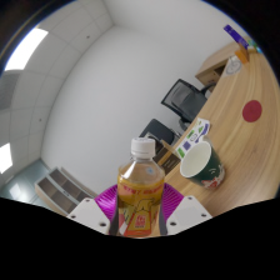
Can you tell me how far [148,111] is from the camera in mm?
1560

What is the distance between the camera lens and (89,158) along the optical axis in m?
1.782

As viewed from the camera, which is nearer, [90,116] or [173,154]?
[173,154]

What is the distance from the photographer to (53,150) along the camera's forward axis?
5.862 ft

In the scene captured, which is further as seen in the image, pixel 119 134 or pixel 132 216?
pixel 119 134

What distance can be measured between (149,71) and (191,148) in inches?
61.40

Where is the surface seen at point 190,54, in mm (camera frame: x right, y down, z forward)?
(845, -1438, 1250)

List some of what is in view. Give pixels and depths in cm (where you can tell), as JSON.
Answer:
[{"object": "cup", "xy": [200, 163], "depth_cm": 20.3}, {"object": "plain white wall", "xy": [112, 88], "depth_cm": 148.0}, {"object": "bottle", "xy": [140, 188], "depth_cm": 9.3}, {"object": "wooden table", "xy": [244, 138]}]

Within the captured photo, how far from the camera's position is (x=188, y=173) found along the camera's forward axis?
0.667 feet

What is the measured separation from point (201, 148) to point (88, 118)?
68.83 inches

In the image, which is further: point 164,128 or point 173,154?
point 164,128

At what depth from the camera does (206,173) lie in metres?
0.163

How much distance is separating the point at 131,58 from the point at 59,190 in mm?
2575

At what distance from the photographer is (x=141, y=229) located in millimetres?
108

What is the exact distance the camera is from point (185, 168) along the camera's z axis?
8.45 inches

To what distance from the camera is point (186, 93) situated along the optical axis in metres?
1.022

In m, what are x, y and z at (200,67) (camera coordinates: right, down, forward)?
(0.820, -0.975, 1.072)

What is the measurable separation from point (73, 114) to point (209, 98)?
1.915m
